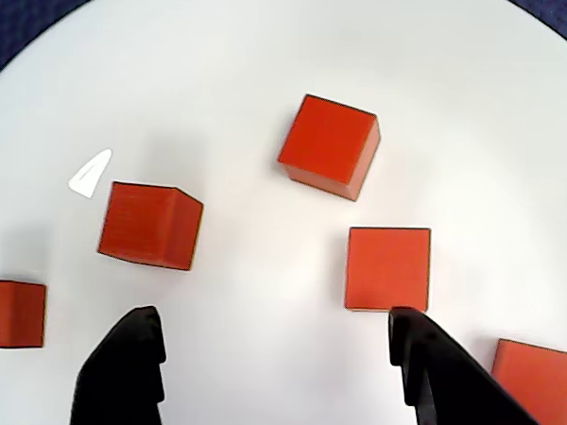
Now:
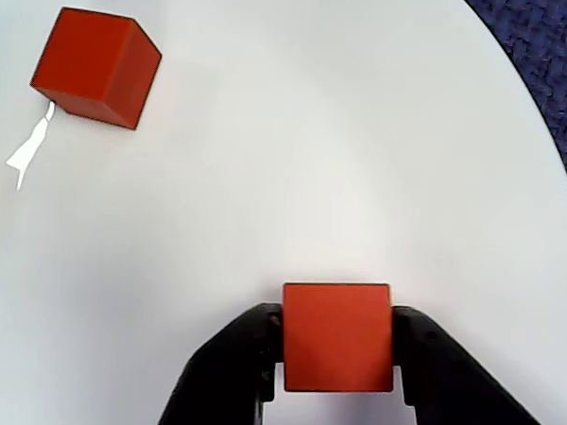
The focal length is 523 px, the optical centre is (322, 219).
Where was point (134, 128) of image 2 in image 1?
[355, 200]
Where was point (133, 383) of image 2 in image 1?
[347, 420]
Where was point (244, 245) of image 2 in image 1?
[453, 310]
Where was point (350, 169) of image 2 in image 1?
[534, 254]
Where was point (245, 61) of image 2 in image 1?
[452, 151]
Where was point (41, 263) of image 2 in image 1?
[254, 315]
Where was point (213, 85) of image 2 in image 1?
[425, 169]
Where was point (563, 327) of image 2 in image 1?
out of view
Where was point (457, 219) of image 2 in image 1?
out of view
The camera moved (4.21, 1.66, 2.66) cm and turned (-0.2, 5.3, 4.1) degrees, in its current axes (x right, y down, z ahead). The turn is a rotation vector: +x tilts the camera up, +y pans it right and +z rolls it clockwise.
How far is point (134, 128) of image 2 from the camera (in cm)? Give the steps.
Match in image 1: (355, 200)
Lens distortion: too large to triangulate
Depth by eye ≈ 12.1 cm
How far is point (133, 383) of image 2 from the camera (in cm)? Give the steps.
Match in image 1: (347, 420)
Lens distortion: too large to triangulate
Depth by eye ≈ 10.7 cm
